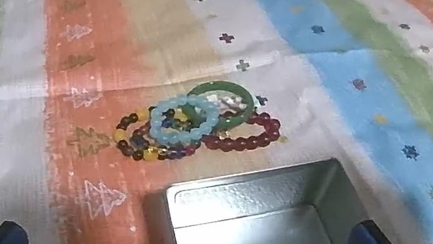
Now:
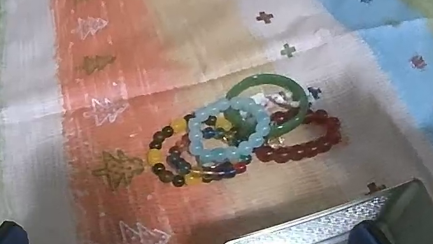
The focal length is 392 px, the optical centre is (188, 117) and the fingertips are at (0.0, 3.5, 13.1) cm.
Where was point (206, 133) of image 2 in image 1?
[165, 122]
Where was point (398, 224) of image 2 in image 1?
[321, 202]
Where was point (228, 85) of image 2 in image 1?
[188, 87]
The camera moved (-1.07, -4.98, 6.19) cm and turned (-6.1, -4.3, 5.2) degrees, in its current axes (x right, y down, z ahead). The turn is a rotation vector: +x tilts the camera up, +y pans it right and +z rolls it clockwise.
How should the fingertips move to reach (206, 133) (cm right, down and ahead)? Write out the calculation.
In image 1: (165, 122)
Lens distortion: small
Corrected for the turn = (165, 122) rotated by (6.1, 4.3, -5.2) degrees = (193, 81)
Shift in y = 81 - 133 = -52 px
Pixels from centre = 81 - 117 = -36 px
Depth = (focal length * move down - pixels from centre * move ahead) / shift = (392 * (-4.98) - (-36) * 6.19) / (-52) = (-1952.16 - (-222.84)) / (-52) = -1729.32 / (-52) = 33.3 cm
Right of the camera = (x - centre x) * depth / focal length = (206 - 188) * 33.3 / 392 = 1.5 cm
Down from the camera = (y - centre y) * depth / focal length = (133 - 117) * 33.3 / 392 = 1.4 cm
From the fingertips = (right, down, depth) - fingertips = (1.5, 1.4, 33.3) - (0.0, 3.5, 13.1) = (1.5, -2.1, 20.2) cm
If I closed now, would that point be between the fingertips? no
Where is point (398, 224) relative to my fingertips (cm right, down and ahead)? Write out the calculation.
In image 1: (321, 202)
Lens distortion: too large to triangulate
Estimated depth ~ 24.2 cm
Right of the camera ~ 14.9 cm
Down from the camera ~ 7.6 cm
From the fingertips = (right, down, depth) - fingertips = (14.9, 7.6, 24.2) - (0.0, 3.5, 13.1) = (14.9, 4.1, 11.1) cm
If I closed now, would that point be between the fingertips? no
